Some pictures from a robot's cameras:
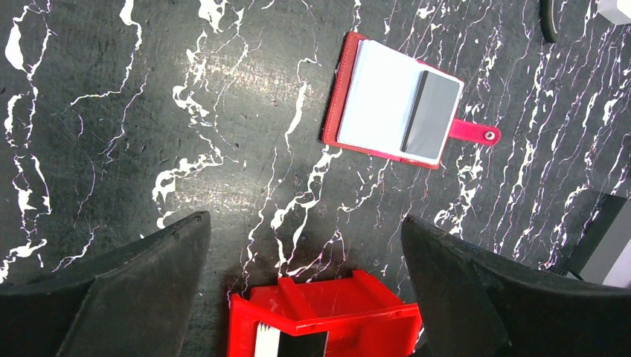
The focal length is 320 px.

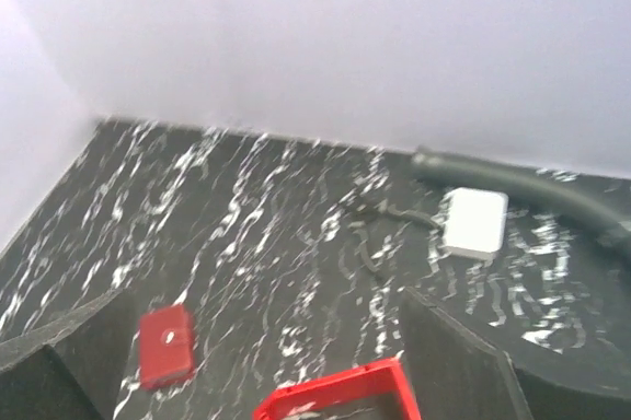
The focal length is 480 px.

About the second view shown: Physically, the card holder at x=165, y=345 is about 0.113 meters in length.
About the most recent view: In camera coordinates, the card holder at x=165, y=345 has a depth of 0.668 meters.
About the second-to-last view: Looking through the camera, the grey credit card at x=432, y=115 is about 0.342 meters away.
